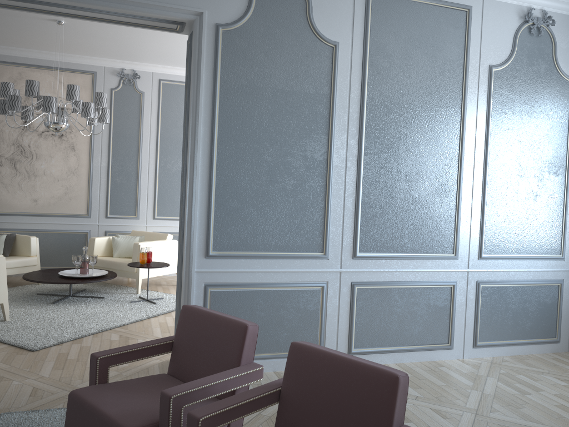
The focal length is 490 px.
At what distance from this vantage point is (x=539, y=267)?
3.85 metres

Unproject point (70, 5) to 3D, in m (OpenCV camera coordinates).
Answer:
(-1.24, -1.15, 2.84)

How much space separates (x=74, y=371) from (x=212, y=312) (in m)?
1.45

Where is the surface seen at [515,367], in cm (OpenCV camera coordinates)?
(166, 116, 353)

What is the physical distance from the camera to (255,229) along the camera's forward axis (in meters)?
3.14

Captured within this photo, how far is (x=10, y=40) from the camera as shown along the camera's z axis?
18.2 ft

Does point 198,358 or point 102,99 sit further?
point 102,99

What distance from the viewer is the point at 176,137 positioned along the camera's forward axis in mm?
6533

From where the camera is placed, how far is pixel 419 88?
3468 millimetres

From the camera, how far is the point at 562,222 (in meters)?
3.90

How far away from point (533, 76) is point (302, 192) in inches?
81.5

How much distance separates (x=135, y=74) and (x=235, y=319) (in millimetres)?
5104

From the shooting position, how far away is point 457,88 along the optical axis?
356 cm

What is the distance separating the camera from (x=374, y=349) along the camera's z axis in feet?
11.2

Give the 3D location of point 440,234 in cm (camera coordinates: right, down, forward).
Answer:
(113, 21, 356)

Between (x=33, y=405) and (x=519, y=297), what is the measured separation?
337 cm

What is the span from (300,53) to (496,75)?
1544mm

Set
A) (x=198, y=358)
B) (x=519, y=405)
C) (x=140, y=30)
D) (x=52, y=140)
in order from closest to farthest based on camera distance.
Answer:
(x=198, y=358), (x=519, y=405), (x=140, y=30), (x=52, y=140)

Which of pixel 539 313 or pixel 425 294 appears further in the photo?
pixel 539 313

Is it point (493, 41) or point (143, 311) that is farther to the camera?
point (143, 311)

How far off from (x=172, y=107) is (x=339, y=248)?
4000mm

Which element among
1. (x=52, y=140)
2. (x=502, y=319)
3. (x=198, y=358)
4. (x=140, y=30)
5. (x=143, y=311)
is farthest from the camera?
(x=52, y=140)

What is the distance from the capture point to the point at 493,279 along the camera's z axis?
3716 millimetres
